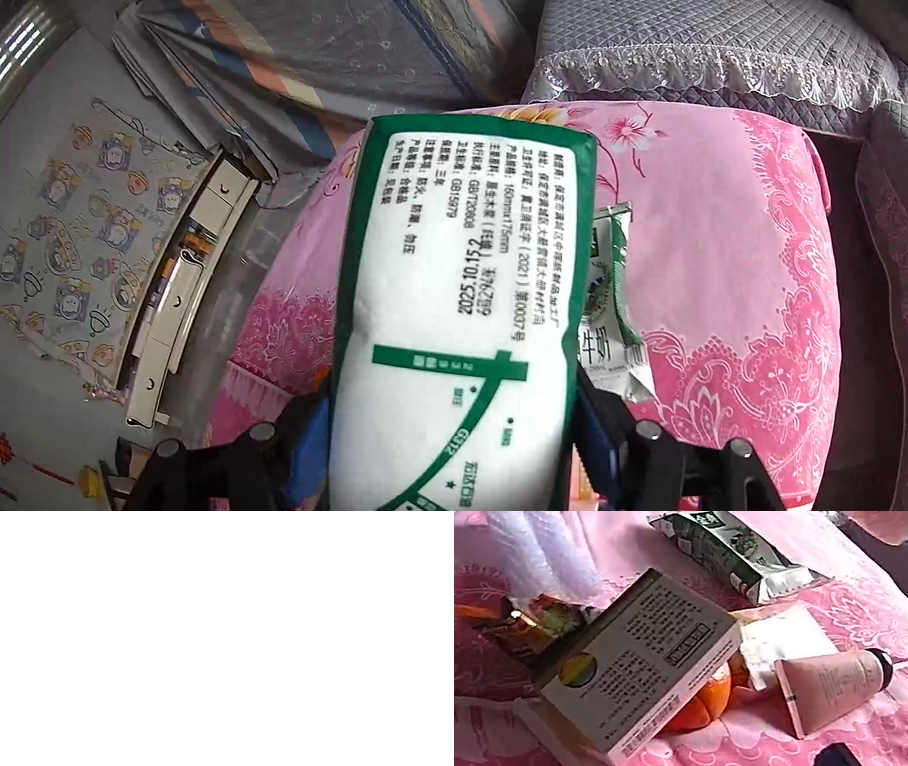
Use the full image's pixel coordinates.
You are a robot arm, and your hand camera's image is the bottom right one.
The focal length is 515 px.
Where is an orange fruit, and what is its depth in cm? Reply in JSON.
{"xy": [704, 705], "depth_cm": 28.1}
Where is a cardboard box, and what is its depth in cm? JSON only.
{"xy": [633, 677], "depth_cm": 25.2}
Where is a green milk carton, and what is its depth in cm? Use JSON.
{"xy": [733, 551], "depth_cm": 40.9}
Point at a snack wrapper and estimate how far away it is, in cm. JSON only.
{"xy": [524, 622], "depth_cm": 26.4}
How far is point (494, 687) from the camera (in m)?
0.283
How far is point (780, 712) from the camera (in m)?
0.311
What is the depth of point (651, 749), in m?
0.270
